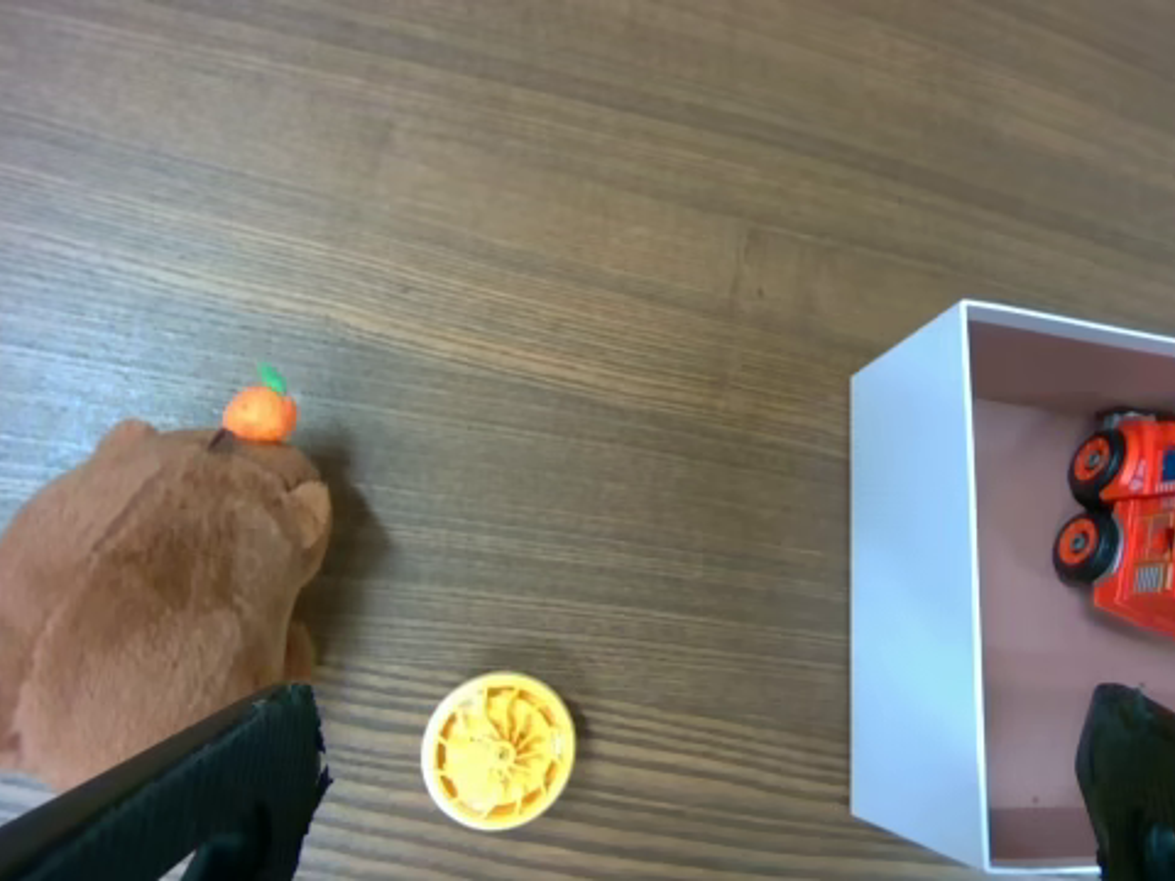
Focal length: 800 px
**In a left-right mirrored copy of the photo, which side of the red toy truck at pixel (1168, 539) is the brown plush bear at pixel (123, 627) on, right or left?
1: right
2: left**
1

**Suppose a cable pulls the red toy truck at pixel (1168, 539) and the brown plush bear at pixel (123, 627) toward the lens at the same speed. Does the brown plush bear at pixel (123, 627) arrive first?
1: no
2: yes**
2

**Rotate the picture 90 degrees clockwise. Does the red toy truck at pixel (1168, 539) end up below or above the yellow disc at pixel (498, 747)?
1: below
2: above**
1

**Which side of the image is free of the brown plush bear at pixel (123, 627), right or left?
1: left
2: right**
2

